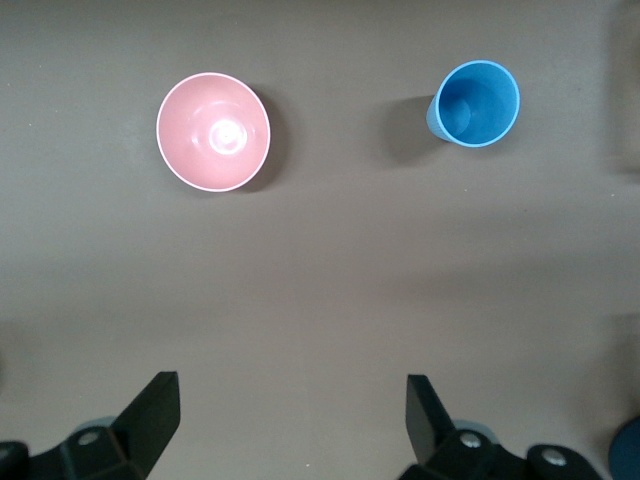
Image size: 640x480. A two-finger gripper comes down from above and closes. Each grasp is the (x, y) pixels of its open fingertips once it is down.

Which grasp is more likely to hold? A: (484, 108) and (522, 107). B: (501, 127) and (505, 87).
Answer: A

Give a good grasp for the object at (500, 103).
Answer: [[423, 97], [487, 148]]

